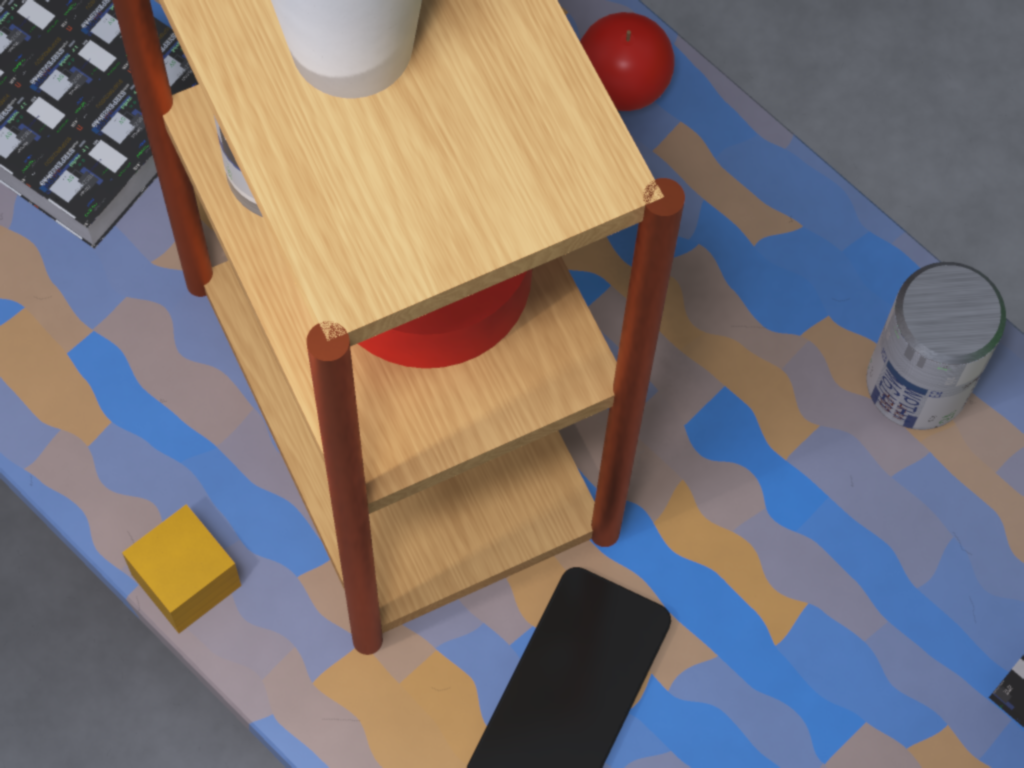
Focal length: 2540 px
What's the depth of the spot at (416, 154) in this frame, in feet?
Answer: 3.7
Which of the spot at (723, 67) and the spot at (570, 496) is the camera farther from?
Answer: spot at (723, 67)
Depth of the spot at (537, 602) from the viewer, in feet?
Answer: 5.1
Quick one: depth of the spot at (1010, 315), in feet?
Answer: 8.6
